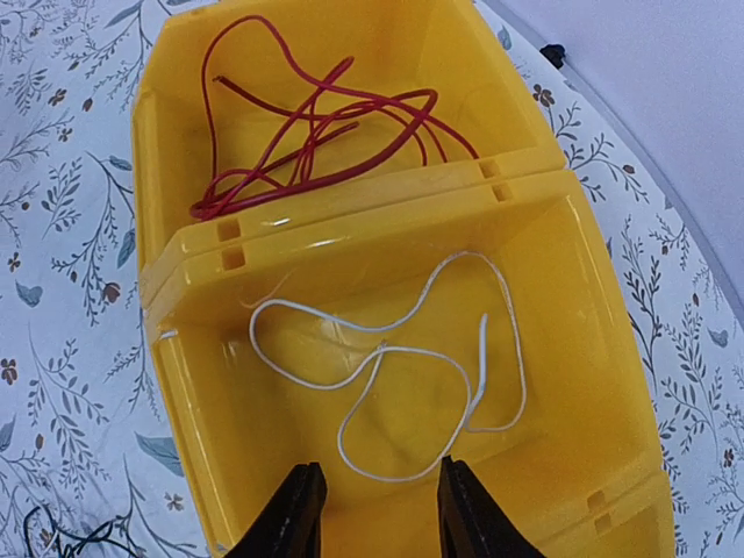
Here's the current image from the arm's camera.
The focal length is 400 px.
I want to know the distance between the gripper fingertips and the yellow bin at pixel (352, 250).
It measures 66 mm.
